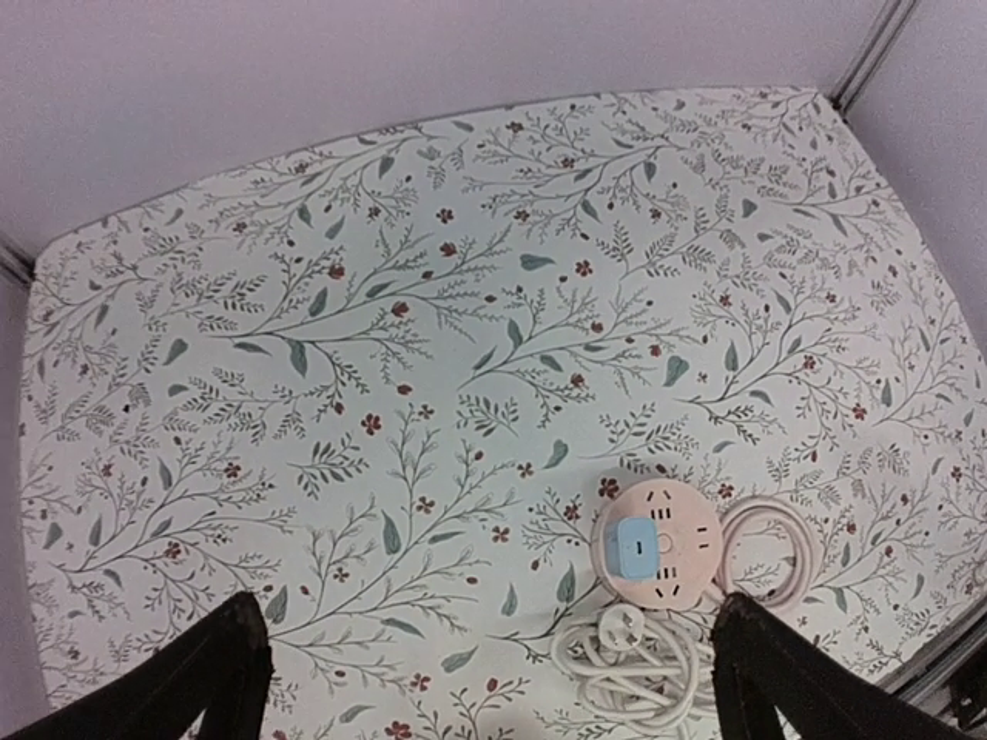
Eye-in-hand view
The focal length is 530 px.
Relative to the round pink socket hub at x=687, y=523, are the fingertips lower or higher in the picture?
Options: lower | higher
lower
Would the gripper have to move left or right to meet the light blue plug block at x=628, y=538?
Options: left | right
right
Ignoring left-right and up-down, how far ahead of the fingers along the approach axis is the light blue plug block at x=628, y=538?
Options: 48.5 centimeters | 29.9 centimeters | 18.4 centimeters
18.4 centimeters
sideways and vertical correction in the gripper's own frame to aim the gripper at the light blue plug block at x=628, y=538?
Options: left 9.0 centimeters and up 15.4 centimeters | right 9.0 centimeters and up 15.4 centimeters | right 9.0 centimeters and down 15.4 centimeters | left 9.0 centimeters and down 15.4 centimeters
right 9.0 centimeters and down 15.4 centimeters
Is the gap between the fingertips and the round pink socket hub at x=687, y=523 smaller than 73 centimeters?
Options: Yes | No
Yes
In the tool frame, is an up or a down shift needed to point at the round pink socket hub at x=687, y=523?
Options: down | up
down
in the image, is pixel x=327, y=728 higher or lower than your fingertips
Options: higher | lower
lower
